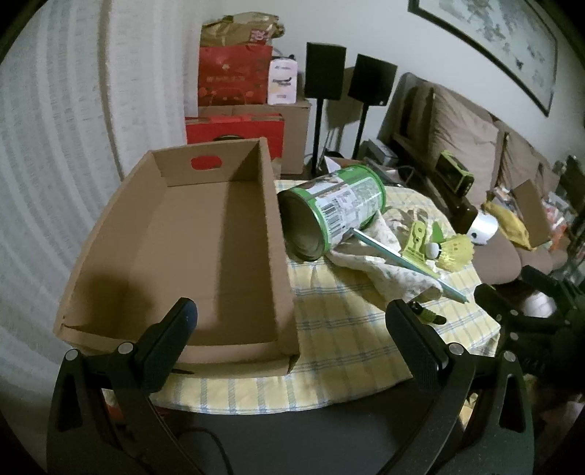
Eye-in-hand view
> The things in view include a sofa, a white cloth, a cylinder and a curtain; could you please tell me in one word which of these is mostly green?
Cylinder
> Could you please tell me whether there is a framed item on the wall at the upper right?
Yes, there is a framed item on the wall at the upper right.
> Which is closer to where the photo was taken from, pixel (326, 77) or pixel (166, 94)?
Pixel (166, 94).
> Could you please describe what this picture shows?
A large open brown box lies beside assorted items on a cloth-covered table in a living room, with black gripper parts at the bottom of the view.
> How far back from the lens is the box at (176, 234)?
It's 322 millimeters away.
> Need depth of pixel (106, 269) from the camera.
It's about 209 millimeters away.
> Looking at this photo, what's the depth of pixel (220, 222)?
348 millimeters from the camera.
